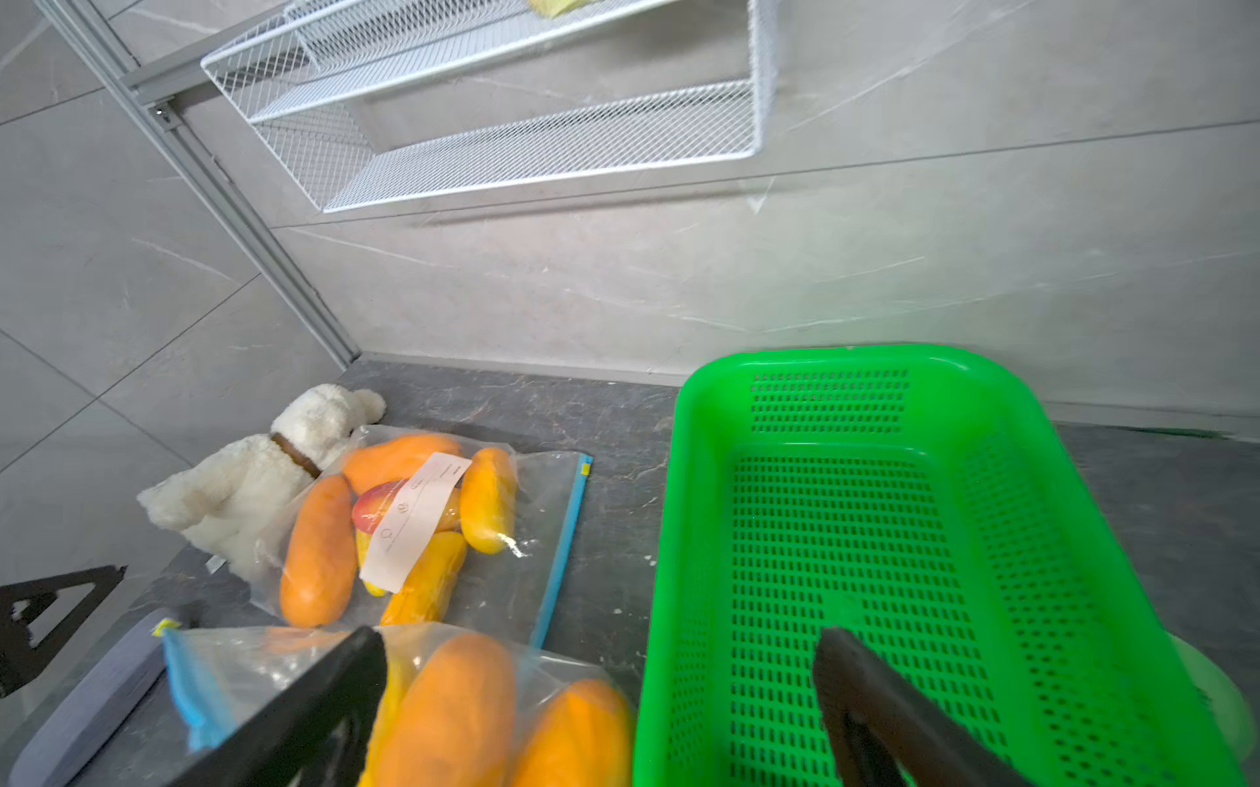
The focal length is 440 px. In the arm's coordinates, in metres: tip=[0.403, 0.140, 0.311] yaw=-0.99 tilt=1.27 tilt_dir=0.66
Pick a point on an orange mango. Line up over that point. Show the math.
Orange mango: pixel (450, 709)
Going straight down, the gripper lands: below the picture
Error right in the picture ≈ -0.128 m
Error up in the picture ≈ 0.028 m
Picture right, in the arm's axes = (cos(yaw), sin(yaw)) = (cos(-0.99), sin(-0.99)) = (0.549, -0.836)
Picture up, in the arm's axes = (-sin(yaw), cos(yaw)) = (0.836, 0.549)
Move = error right * picture right + error up * picture up = -0.128 * (0.549, -0.836) + 0.028 * (0.836, 0.549) = (-0.047, 0.122) m
Target = tip + move = (0.403, 0.140) + (-0.047, 0.122) = (0.356, 0.262) m
Distance to move = sqrt((-0.047)^2 + 0.122^2) = 0.131 m
Lined up before moving (within 0.02 m)? 0.131 >= 0.02, so no
